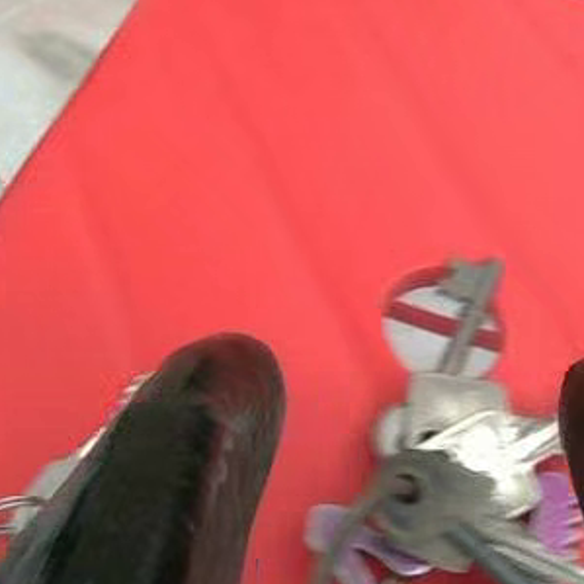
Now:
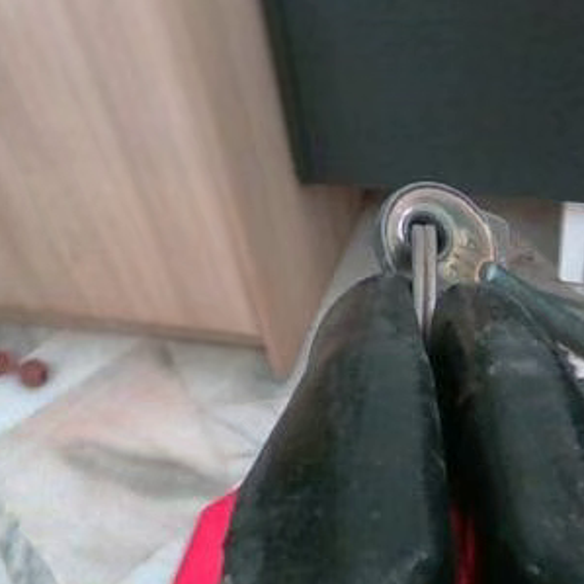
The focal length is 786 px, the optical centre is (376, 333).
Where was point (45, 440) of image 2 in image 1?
[6, 27]
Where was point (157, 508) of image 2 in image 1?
hidden
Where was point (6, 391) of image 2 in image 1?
out of view
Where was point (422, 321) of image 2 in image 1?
moved
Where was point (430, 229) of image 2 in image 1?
moved
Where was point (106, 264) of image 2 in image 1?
out of view
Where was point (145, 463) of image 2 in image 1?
hidden
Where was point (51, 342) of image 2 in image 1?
out of view
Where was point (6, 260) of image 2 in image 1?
out of view
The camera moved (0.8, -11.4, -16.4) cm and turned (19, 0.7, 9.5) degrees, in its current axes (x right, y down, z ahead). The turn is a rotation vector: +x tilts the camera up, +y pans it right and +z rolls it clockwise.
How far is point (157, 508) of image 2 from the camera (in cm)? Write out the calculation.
Same point in image 1: hidden, so can't triangulate
Depth by eye: about 95.2 cm
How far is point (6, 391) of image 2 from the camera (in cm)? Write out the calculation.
Same point in image 1: out of view, so can't triangulate
Depth by eye: about 111.1 cm
